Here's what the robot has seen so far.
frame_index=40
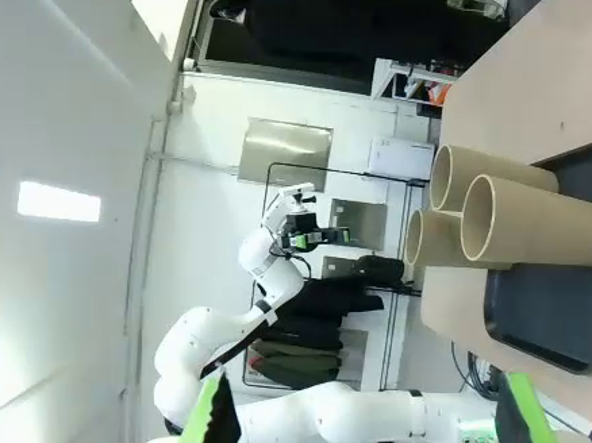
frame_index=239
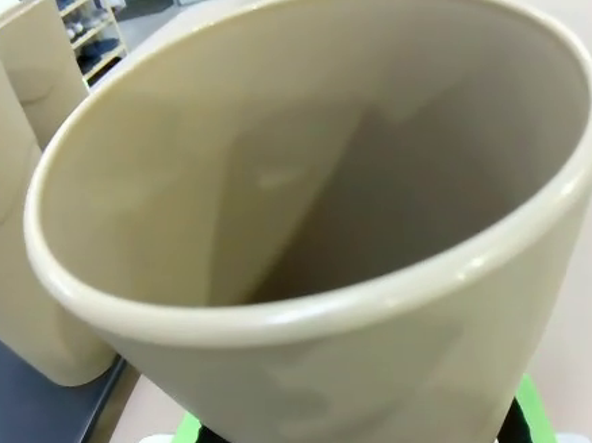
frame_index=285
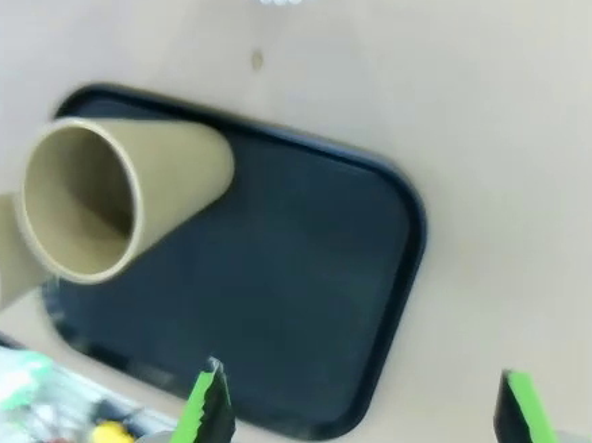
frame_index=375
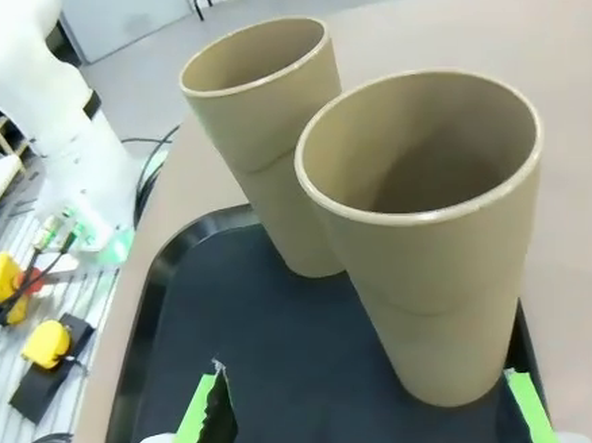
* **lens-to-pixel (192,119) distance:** 57 cm.
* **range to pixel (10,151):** 260 cm.
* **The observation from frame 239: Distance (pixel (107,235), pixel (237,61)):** 4 cm.
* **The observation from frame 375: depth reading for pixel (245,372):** 30 cm.
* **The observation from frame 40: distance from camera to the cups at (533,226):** 42 cm.
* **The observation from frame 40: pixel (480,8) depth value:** 303 cm.
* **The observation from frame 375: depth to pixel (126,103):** 288 cm.
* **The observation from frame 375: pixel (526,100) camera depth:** 16 cm.
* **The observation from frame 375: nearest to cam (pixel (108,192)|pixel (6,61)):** Pixel (6,61).
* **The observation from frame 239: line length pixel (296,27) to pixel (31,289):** 16 cm.
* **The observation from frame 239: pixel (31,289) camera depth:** 19 cm.
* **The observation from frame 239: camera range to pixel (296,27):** 10 cm.
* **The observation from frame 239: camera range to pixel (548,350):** 18 cm.
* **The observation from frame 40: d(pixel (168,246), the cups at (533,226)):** 431 cm.
